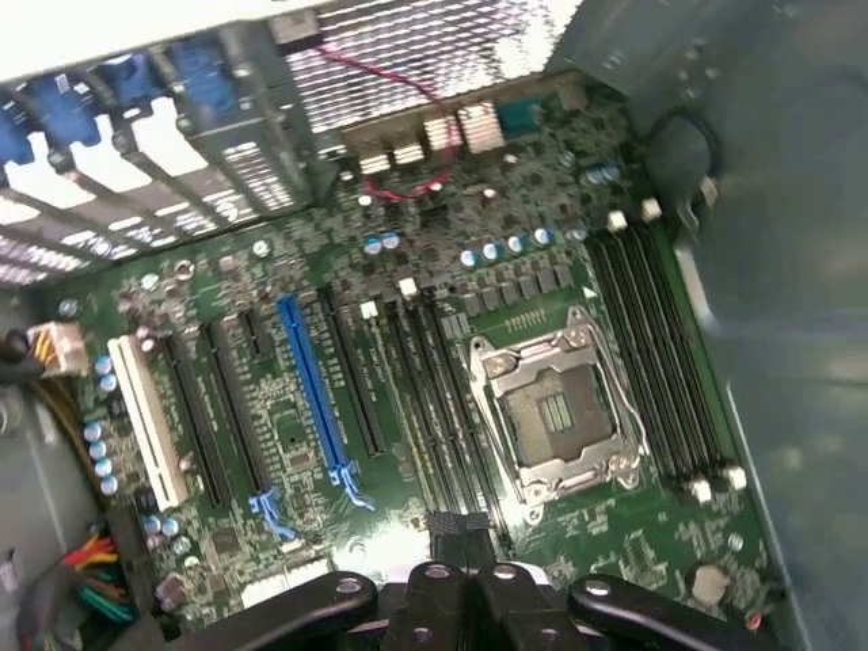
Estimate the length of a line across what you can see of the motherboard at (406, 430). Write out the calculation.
True span ≈ 31.1 cm
Opposite edges: (141, 517), (698, 335)
Span in pixels = √((698 − 141)² + (517 − 335)²) = 586 px
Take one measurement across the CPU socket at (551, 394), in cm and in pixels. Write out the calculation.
True span ≈ 8.5 cm
Opposite edges: (531, 339), (586, 487)
Span in pixels = √((586 − 531)² + (487 − 339)²) = 158 px
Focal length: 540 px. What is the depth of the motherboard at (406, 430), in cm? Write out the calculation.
Distance from the camera = focal length × true span / span in pixels = 540 × 31.1 / 586 = 28.7 cm
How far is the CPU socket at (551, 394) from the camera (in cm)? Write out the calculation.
Distance from the camera = focal length × true span / span in pixels = 540 × 8.5 / 158 = 29.1 cm
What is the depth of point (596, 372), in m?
0.29
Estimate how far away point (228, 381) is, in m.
0.27
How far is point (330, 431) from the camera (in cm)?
26.9
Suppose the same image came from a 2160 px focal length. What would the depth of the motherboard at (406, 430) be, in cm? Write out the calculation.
Distance from the camera = focal length × true span / span in pixels = 2160 × 31.1 / 586 = 114.6 cm
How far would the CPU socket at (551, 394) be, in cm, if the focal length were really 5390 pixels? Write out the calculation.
Distance from the camera = focal length × true span / span in pixels = 5390 × 8.5 / 158 = 290.0 cm
